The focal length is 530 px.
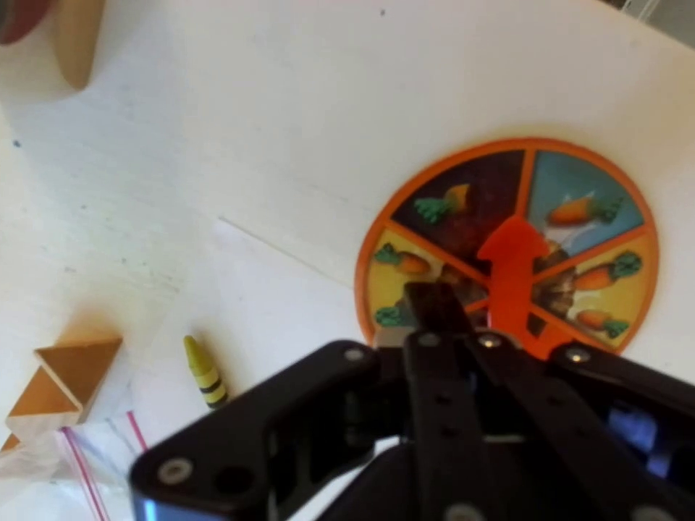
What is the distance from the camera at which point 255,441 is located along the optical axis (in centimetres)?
9.1

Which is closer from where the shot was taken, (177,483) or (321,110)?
(177,483)

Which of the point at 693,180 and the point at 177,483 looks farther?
the point at 693,180

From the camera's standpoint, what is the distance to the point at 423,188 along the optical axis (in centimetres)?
15.8

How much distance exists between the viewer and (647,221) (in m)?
0.164

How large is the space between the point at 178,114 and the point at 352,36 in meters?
0.053

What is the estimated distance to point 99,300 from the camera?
0.173 meters

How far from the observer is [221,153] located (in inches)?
6.04

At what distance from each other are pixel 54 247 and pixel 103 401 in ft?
0.201

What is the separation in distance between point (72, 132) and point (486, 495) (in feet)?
0.466

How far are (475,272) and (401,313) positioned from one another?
0.089 feet

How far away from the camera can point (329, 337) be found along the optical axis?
0.180 meters

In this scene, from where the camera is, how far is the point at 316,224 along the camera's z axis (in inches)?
6.42

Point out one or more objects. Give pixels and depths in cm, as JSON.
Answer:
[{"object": "yellow crayon", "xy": [206, 371], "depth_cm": 17.8}, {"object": "small wooden block", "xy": [68, 376], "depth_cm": 16.3}, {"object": "plastic bag", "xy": [36, 470], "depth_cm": 16.8}, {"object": "wheel", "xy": [588, 278], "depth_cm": 17.1}, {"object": "red arrow pointer", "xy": [512, 271], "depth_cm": 16.4}]

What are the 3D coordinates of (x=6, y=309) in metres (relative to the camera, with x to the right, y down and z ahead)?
(-0.114, 0.016, 0.174)

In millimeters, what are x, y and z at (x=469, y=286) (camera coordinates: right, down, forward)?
(39, 8, 170)

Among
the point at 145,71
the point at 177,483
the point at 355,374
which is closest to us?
the point at 177,483

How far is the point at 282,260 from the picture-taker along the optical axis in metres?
0.168
